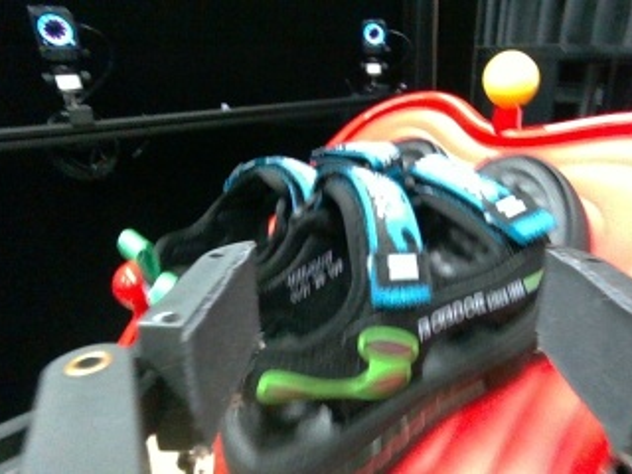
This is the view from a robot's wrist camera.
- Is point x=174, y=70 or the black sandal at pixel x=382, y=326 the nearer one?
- The closer one is the black sandal at pixel x=382, y=326.
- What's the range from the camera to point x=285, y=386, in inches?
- I'd estimate 6.4 in.
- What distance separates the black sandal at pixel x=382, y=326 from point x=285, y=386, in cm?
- About 4.3 cm, straight-line.
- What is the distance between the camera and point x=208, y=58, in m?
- Maybe 1.151 m.
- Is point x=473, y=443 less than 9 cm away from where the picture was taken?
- no
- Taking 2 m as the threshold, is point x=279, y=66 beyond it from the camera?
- no
